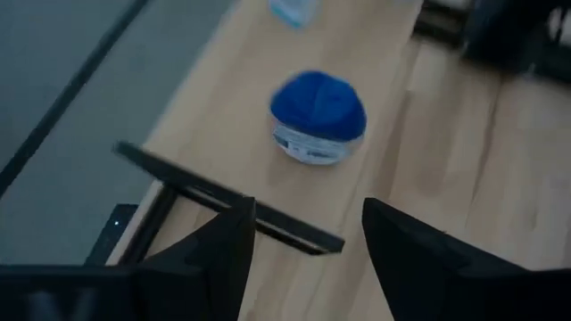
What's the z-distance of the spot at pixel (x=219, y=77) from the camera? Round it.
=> 29 cm
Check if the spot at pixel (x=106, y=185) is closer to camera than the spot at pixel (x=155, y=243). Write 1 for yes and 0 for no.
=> 0
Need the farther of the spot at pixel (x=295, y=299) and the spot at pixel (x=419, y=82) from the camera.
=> The spot at pixel (x=419, y=82)
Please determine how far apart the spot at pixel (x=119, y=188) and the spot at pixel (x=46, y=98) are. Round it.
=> 62 cm
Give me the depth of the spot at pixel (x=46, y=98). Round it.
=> 140 cm
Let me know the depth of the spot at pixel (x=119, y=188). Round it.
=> 127 cm
